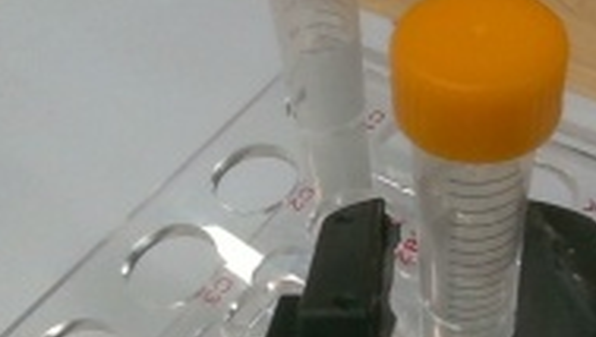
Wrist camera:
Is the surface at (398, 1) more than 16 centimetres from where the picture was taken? yes
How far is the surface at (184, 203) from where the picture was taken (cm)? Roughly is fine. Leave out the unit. 23
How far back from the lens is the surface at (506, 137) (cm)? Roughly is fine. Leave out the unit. 8
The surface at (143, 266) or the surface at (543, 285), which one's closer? surface at (543, 285)
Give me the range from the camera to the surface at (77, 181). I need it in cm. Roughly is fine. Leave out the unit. 25
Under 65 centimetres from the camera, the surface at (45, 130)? yes
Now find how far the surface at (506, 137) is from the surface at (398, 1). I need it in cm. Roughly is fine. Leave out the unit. 26
